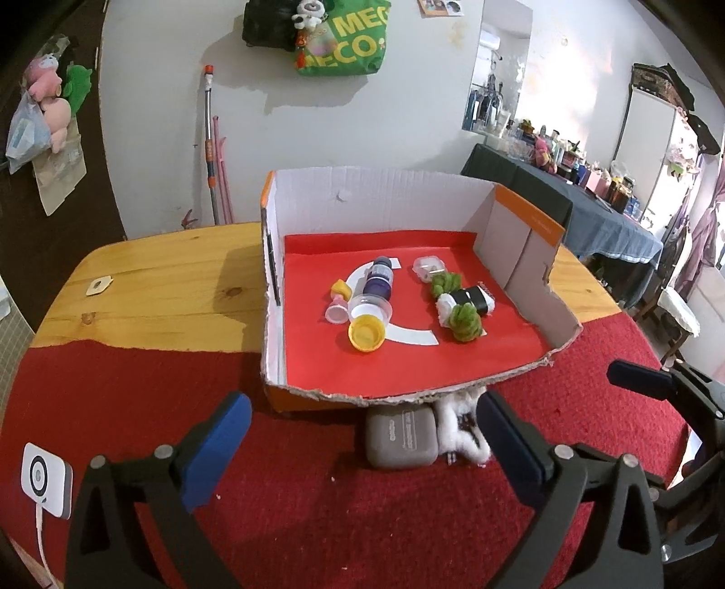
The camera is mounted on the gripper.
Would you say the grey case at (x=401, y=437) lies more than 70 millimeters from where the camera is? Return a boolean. true
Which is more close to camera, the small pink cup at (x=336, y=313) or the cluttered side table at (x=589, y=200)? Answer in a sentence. Of the two, the small pink cup at (x=336, y=313) and the cluttered side table at (x=589, y=200), the one nearest the camera is the small pink cup.
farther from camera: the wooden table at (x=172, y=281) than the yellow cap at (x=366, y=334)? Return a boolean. true
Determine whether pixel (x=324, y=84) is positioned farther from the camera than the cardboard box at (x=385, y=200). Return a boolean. true
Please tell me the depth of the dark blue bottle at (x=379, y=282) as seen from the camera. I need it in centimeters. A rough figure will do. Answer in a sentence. The estimated depth of the dark blue bottle at (x=379, y=282) from the camera is 26 centimeters.
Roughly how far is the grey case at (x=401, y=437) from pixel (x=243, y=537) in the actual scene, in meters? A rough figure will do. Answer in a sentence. Measured in 3D, the distance from the grey case at (x=401, y=437) to pixel (x=243, y=537) is 0.13 meters.
